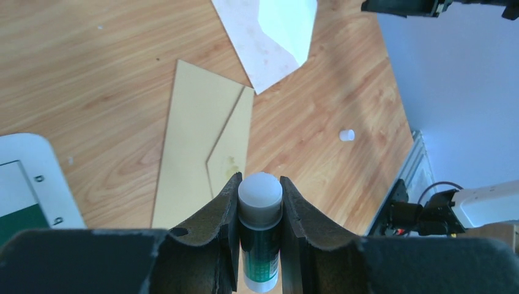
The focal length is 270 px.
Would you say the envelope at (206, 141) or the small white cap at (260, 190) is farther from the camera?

the envelope

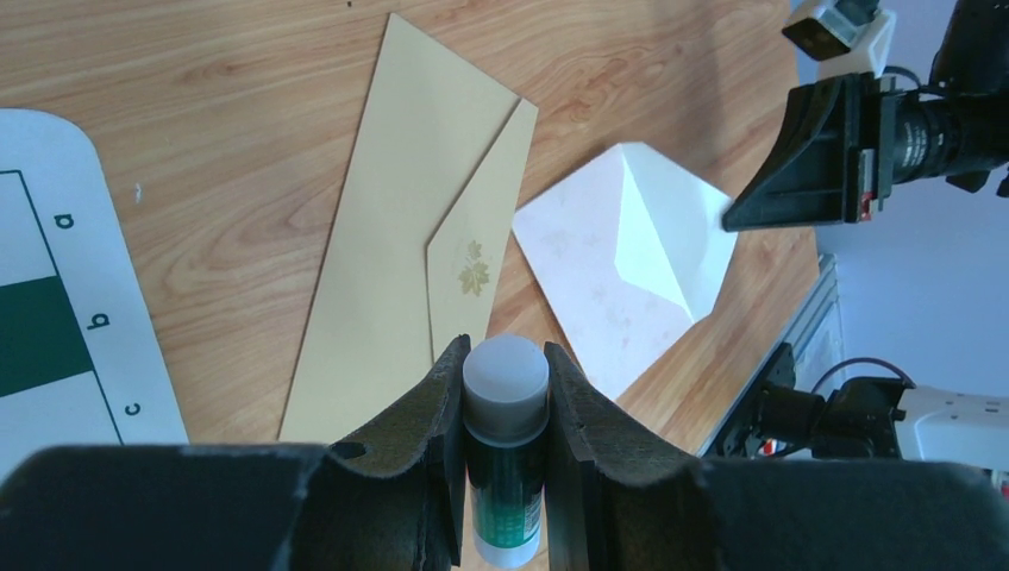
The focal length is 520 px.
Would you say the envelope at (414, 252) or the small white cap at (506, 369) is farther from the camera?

the envelope

